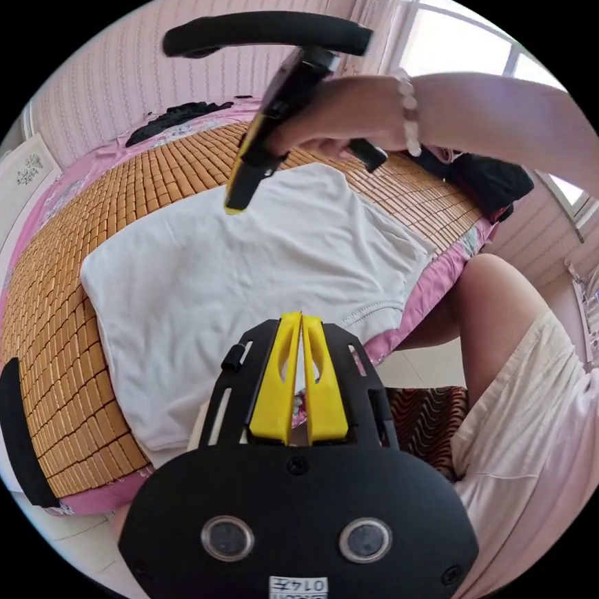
Checking: how far is the point at (x=307, y=249) from my camera right now?
A: 566 mm
B: 245 mm
C: 860 mm
D: 373 mm
B
Checking: how far is the point at (x=162, y=197) from my camera right now?
A: 502 mm
B: 292 mm
B
Checking: how far is the point at (x=413, y=473) from my camera right now?
A: 62 mm
B: 37 mm
C: 21 mm
B
Checking: how far is the point at (x=234, y=227) from my camera right now?
A: 506 mm
B: 130 mm
C: 66 mm
D: 256 mm
D
Checking: how far is the point at (x=225, y=292) from my camera right now?
A: 122 mm
B: 207 mm
C: 71 mm
D: 42 mm
B
